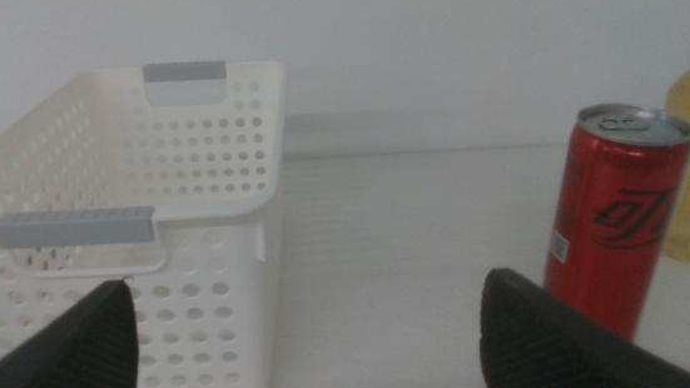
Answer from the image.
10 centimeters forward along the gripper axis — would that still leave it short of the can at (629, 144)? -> yes
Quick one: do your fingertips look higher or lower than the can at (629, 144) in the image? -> lower
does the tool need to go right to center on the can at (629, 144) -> yes
